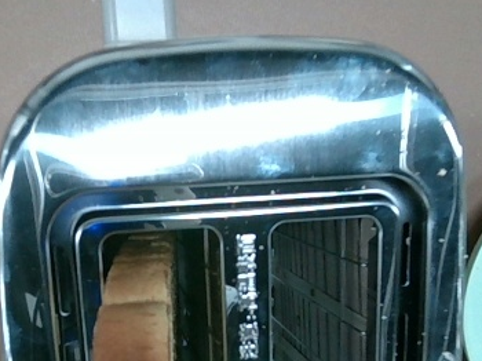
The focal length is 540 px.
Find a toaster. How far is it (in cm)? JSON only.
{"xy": [295, 164], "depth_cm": 15.9}
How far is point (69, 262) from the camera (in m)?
0.157
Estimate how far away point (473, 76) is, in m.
0.355
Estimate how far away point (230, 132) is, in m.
0.155
